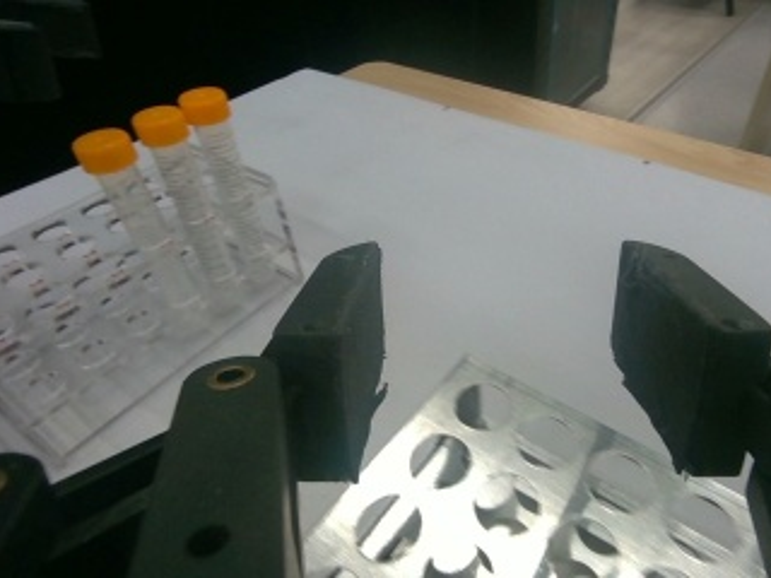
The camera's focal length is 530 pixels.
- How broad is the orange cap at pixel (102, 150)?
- 2.1 centimeters
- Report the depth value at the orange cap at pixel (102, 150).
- 20.9 centimeters
